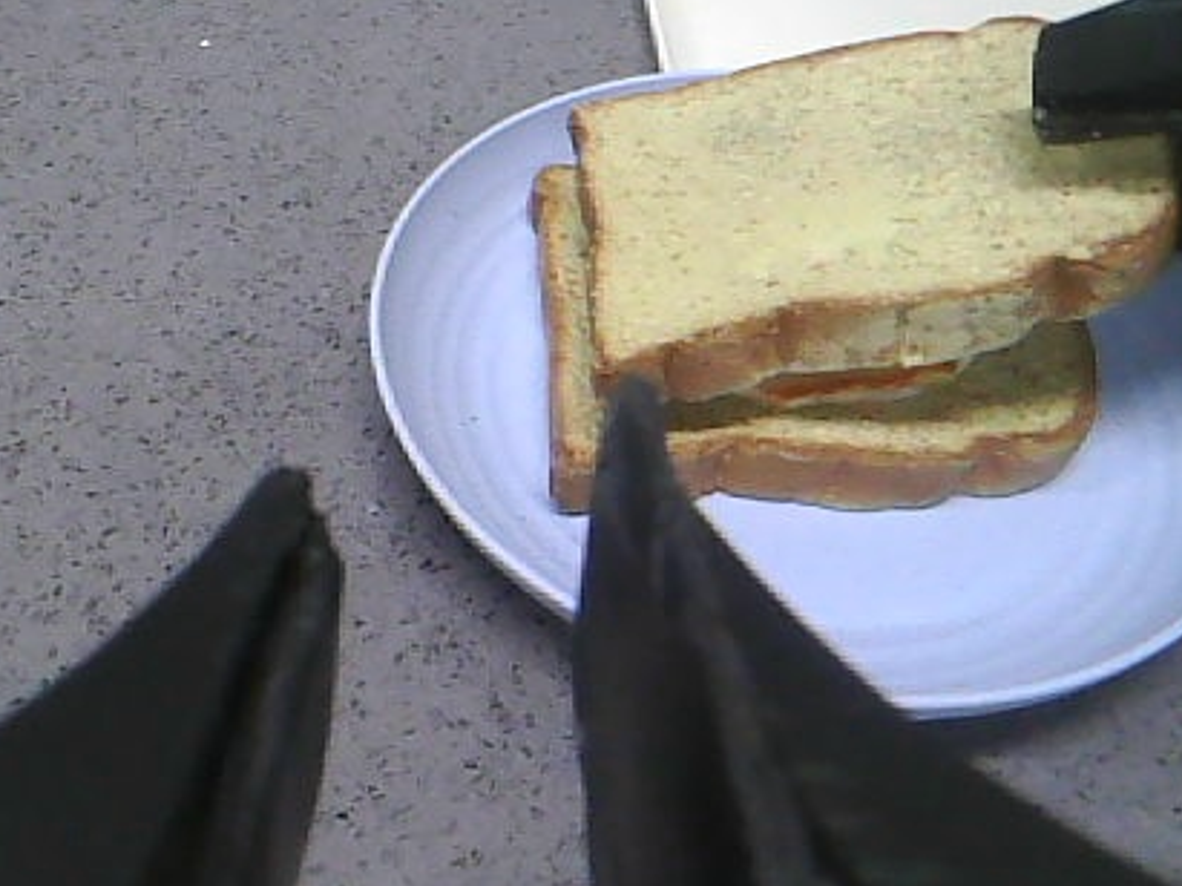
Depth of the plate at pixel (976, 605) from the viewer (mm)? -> 328 millimetres
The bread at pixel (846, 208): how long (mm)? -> 133 millimetres
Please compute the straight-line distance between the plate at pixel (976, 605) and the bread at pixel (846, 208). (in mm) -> 96 millimetres
